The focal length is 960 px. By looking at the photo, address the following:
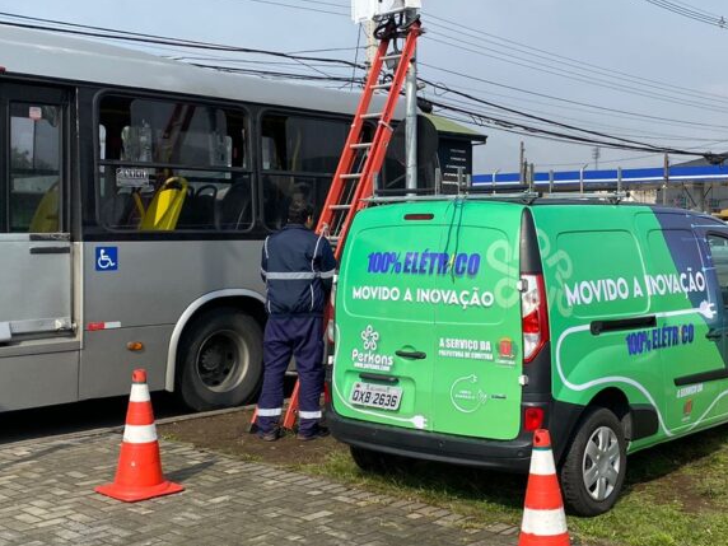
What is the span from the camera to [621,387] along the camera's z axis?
238 inches

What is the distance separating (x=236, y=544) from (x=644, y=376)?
280 centimetres

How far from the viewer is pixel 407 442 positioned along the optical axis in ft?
19.8

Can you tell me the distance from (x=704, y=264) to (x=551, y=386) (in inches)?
89.4

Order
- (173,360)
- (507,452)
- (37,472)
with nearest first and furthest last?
(507,452)
(37,472)
(173,360)

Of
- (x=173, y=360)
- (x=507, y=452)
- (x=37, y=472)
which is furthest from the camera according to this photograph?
(x=173, y=360)

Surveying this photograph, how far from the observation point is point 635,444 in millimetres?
6249

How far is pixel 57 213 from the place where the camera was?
842 centimetres

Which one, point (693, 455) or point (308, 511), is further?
point (693, 455)

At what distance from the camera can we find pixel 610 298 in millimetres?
6048

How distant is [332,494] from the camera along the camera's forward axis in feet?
21.6

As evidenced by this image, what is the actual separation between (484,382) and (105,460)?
3.39 meters

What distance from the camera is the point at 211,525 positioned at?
5924 millimetres

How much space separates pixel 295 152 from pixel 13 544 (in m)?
5.60

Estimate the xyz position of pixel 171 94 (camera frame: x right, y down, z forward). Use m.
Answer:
(-1.82, -1.69, 9.11)

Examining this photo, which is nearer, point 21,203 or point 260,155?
point 21,203

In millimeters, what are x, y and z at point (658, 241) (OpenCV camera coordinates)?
(2084, -224, 6696)

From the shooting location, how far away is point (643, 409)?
625 centimetres

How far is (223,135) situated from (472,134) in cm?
476

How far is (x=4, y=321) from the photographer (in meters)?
7.96

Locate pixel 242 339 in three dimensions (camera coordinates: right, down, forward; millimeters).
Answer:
(-1220, 663, 9741)

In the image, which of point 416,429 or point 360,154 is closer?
point 416,429

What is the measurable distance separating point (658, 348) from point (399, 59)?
4.06m
